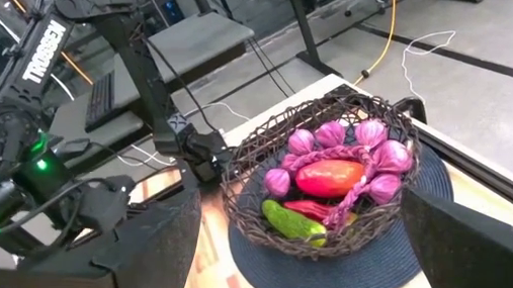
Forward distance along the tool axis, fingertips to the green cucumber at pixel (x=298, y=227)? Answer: Estimated 0.286 metres.
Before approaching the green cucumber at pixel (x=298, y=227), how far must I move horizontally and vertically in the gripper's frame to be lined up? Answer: The gripper should go 0.023 metres right and 0.213 metres down.
